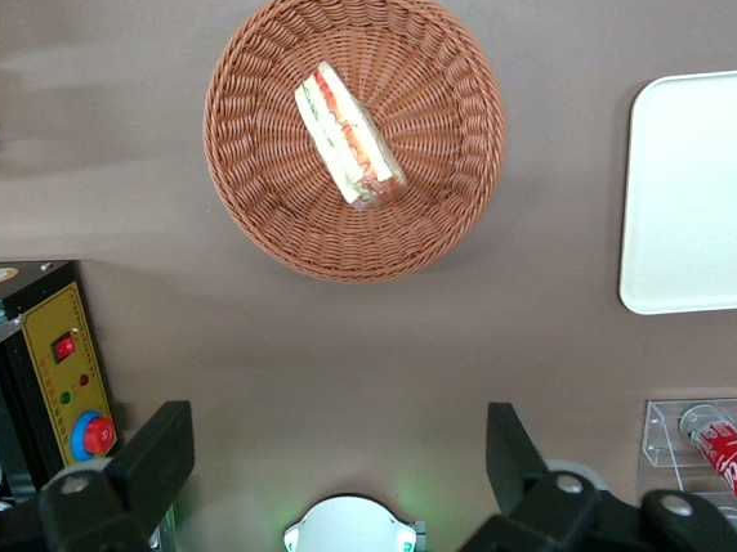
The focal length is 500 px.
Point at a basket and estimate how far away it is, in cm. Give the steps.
Location: (401, 53)
Endpoints: (204, 128), (503, 128)
Apparent span = 503 - 204 = 299 px
Real span ≈ 28.8 cm
Depth = focal length × real span / apparent span = 500 × 28.8 / 299 = 48.2 cm
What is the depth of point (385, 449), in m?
0.667
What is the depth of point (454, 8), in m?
0.492
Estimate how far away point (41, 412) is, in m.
0.528
